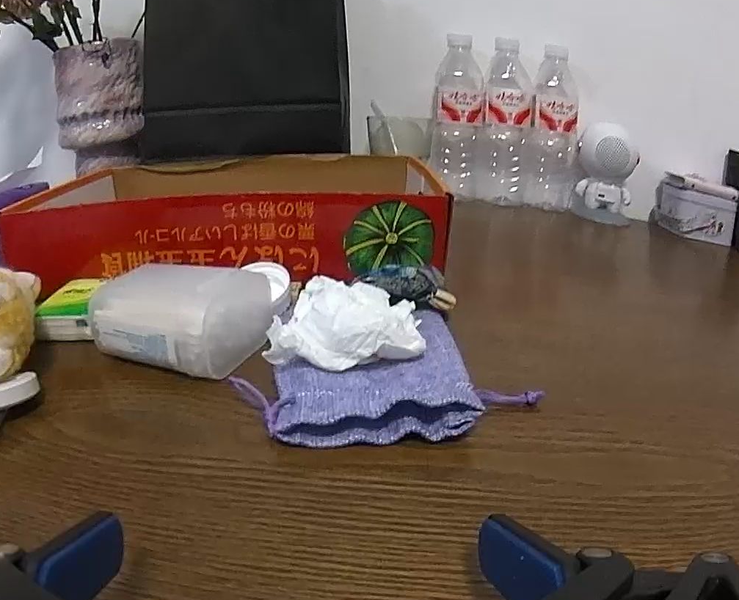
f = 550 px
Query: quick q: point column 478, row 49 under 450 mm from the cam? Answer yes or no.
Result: no
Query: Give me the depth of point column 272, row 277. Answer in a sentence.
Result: The estimated depth of point column 272, row 277 from the camera is 334 mm.
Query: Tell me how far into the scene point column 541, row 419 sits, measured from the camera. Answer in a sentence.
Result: Point column 541, row 419 has a depth from the camera of 241 mm.
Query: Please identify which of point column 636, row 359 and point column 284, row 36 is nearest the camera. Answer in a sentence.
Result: Between point column 636, row 359 and point column 284, row 36, the lens is nearest to point column 636, row 359.
